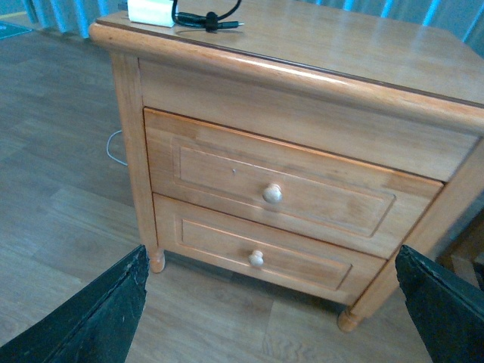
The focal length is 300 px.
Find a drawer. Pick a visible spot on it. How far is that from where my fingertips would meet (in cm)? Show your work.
Where the fingertips would meet: at (266, 252), depth: about 10.0 cm
Drawer: at (320, 268), depth: about 48.6 cm
Ahead = object depth - fingertip depth = 48.6 - 10.0 = 38.6 cm
Right of the fingertips: about 11.8 cm
Down from the fingertips: about 11.3 cm
Distance = sqrt(ahead^2 + right^2 + down^2) = sqrt(38.6^2 + 11.8^2 + 11.3^2) = 41.9 cm
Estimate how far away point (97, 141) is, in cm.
99.3
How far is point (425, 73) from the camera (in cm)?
33.1
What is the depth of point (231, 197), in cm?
43.7
